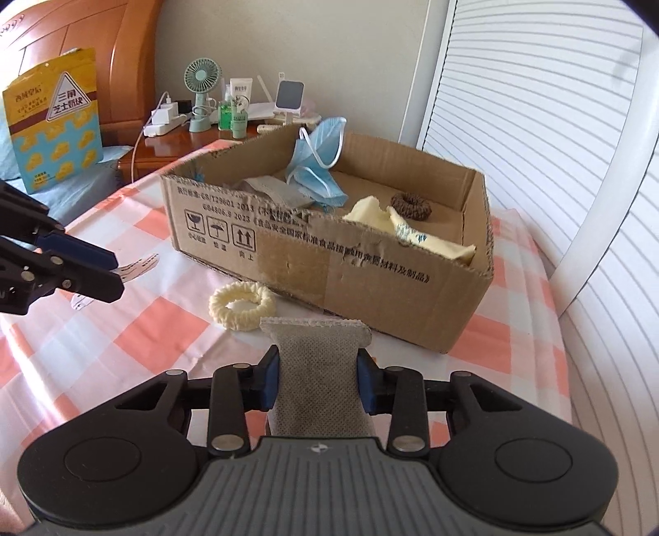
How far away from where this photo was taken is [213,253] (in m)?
0.238

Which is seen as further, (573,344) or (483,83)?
(483,83)

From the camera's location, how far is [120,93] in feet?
1.978

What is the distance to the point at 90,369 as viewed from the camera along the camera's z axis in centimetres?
16.4

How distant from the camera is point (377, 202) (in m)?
0.287

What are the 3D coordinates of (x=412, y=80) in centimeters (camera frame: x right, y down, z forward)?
(29.4, -64.5, 79.1)

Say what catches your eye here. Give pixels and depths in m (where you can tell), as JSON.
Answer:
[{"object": "cream scrunchie", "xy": [241, 307], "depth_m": 0.218}, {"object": "yellow cloth", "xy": [395, 227]}, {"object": "grey mesh pouch", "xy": [319, 371]}, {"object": "cardboard box", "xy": [329, 256], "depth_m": 0.191}, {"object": "brown scrunchie", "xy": [410, 205], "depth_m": 0.316}, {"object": "blue face mask", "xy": [319, 164]}]

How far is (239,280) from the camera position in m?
0.245

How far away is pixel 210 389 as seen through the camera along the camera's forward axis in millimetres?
85

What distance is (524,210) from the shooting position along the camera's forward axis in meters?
0.419

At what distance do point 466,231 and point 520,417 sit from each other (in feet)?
0.919

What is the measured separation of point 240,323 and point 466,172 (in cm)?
32.0

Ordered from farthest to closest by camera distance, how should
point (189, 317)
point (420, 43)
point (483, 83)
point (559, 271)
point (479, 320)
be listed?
point (420, 43) > point (483, 83) > point (559, 271) > point (479, 320) > point (189, 317)

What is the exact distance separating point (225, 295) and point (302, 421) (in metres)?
0.120

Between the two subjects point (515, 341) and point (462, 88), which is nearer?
point (515, 341)

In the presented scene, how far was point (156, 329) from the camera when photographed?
0.199m

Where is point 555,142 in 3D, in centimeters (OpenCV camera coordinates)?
(35.7, -21.3, 32.7)

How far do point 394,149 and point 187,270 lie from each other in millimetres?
287
